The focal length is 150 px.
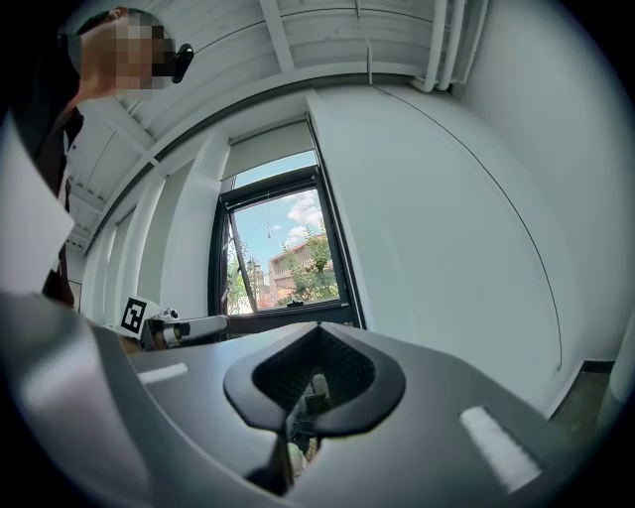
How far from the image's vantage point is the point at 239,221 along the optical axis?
985 millimetres

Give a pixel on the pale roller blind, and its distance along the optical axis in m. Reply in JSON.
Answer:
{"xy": [266, 150], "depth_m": 0.942}

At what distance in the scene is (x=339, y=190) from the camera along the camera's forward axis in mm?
476

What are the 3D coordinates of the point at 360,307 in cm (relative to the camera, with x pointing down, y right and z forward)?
(21.9, 15.0, 56.4)

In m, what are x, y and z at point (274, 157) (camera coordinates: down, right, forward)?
(-0.648, -0.331, 0.903)

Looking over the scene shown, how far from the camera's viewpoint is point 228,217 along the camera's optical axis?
0.934m

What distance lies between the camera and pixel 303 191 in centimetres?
93.5

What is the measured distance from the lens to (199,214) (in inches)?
27.69

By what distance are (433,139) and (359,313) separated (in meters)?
0.886

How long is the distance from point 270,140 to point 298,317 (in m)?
1.240

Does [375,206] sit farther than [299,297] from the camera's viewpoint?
No

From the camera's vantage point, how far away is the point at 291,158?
0.916 m

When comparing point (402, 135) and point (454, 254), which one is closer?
point (454, 254)

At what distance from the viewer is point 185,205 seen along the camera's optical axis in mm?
596

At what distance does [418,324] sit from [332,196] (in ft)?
2.146

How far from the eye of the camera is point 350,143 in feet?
1.846

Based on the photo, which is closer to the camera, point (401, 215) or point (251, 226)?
point (401, 215)

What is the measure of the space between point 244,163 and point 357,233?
1.034m
